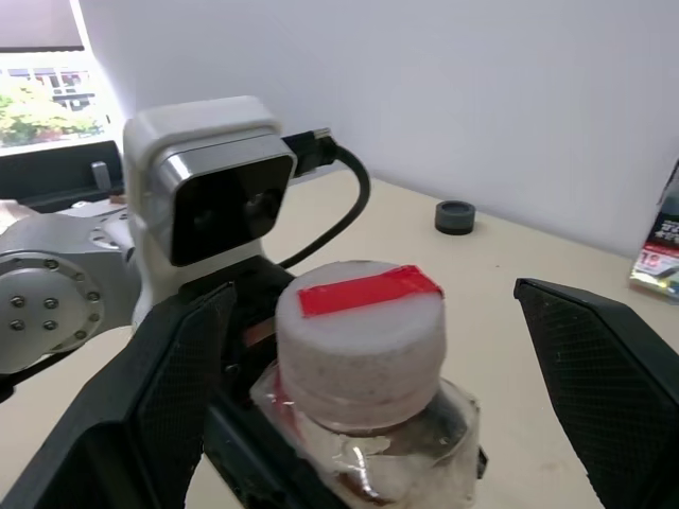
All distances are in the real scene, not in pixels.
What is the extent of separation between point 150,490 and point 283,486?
0.157 ft

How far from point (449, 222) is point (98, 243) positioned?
0.541 m

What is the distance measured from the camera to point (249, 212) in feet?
0.467

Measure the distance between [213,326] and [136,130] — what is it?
0.066 metres

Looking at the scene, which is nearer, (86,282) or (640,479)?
(640,479)

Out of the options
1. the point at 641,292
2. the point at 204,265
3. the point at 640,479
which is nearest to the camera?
the point at 640,479

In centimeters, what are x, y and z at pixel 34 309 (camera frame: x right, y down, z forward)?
(-13.2, 2.4, 18.3)

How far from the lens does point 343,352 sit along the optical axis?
84mm

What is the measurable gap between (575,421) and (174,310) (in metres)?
0.079

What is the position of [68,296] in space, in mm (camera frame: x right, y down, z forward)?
(-121, 19, 189)

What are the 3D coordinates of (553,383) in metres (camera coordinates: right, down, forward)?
(0.046, 0.027, 0.087)

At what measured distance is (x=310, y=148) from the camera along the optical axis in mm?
152

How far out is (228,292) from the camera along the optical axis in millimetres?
95

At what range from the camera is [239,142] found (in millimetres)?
126

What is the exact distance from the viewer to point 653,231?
49.6 centimetres

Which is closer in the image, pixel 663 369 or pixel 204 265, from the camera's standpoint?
pixel 663 369

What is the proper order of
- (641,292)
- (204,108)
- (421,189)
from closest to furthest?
(204,108) < (641,292) < (421,189)

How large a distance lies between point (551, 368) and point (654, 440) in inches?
1.10

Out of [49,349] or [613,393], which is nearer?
[613,393]

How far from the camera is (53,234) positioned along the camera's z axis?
0.197 meters

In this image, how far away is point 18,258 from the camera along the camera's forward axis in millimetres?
178

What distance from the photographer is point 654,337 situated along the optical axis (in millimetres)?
69
